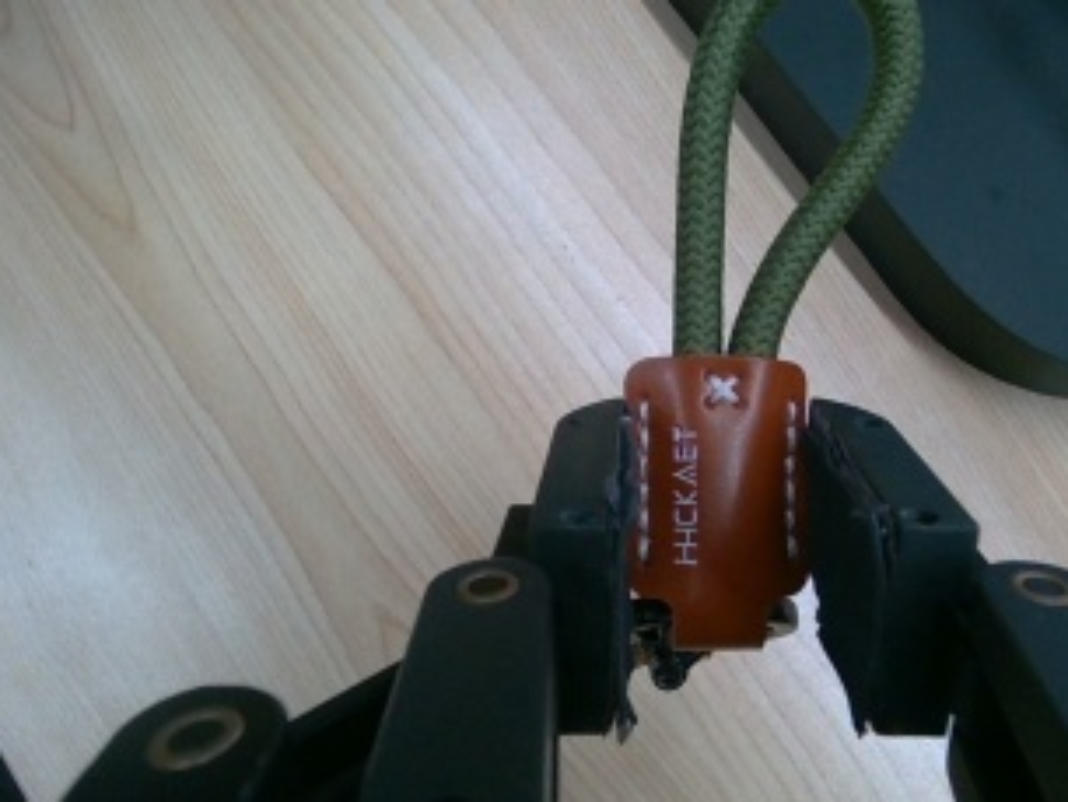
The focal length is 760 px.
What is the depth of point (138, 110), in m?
0.235
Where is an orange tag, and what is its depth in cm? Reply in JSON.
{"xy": [719, 408], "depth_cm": 9.7}
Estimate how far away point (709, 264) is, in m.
0.101
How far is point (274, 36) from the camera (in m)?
0.242
